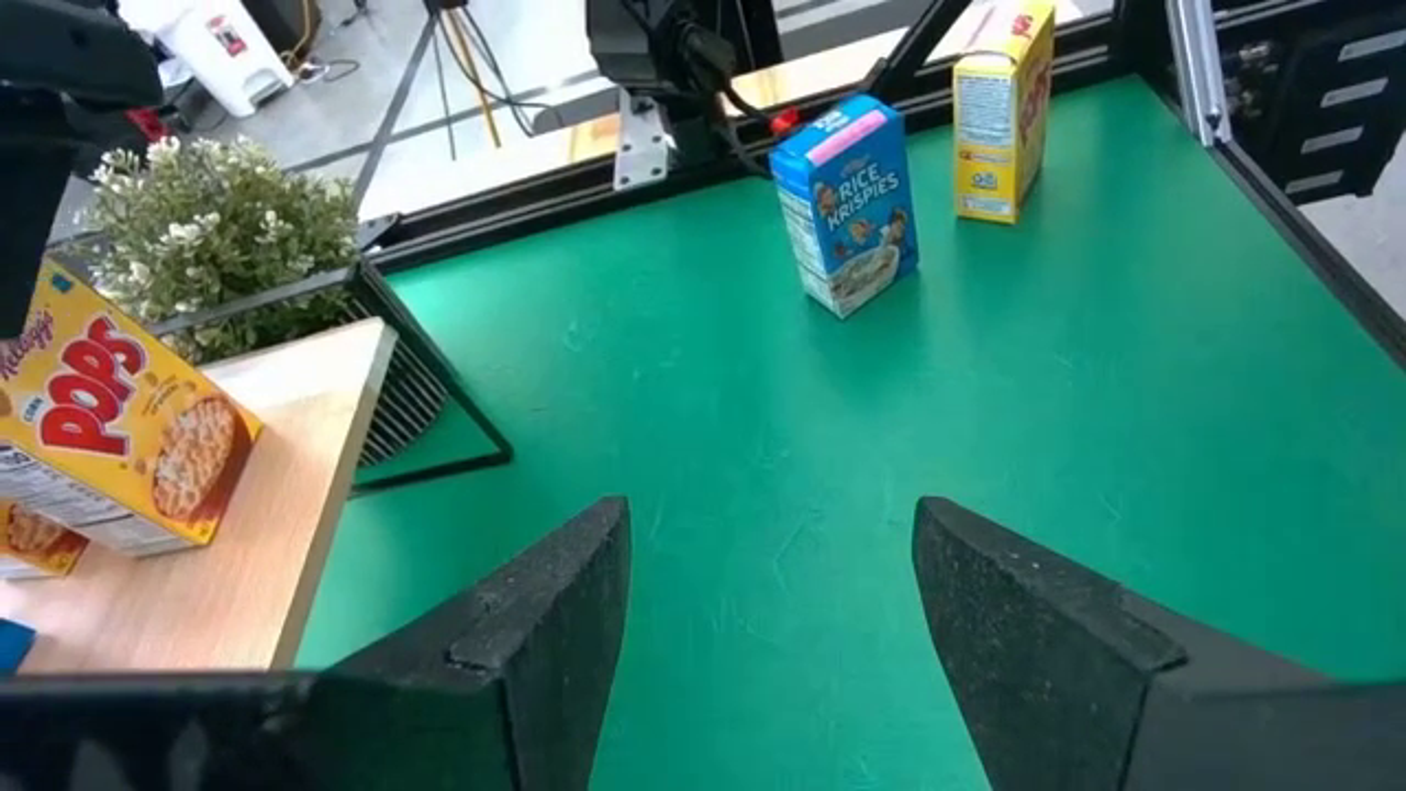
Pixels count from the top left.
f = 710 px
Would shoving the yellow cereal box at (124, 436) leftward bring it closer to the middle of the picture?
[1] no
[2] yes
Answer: 1
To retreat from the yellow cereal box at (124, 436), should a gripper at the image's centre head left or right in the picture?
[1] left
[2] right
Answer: 2
